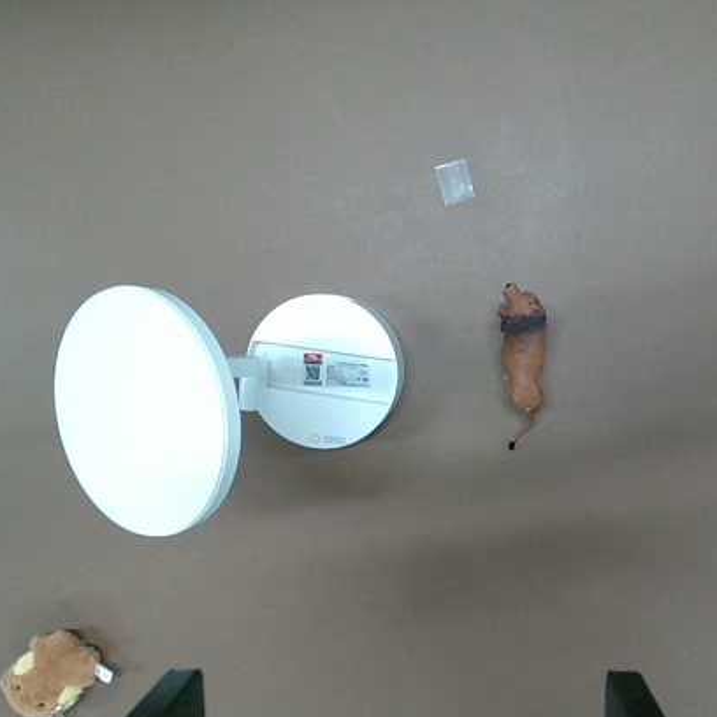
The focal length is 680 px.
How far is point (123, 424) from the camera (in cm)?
32.0
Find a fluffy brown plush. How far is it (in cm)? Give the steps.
Position in the image: (50, 675)
Endpoints: (14, 710), (85, 640)
Size in the image = sqrt((85 - 14)^2 + (710 - 640)^2) = 100 px
Real size: about 8.0 cm
Depth = focal length * real size / size in the image = 680 * 8.0 / 100 = 54.4 cm
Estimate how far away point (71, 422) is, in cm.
33.5
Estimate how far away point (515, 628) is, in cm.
57.4
